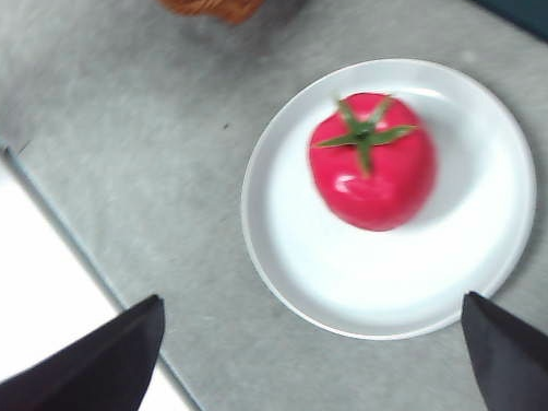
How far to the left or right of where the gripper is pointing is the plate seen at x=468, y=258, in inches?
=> 3.7 inches to the right, more or less.
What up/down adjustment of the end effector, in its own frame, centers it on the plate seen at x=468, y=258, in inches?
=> Move 2.9 inches down.
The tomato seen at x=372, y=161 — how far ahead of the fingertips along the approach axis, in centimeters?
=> About 16.0 centimeters.
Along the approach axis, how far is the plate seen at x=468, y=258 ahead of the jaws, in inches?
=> 6.2 inches.
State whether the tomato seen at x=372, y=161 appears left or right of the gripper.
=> I'd say right.
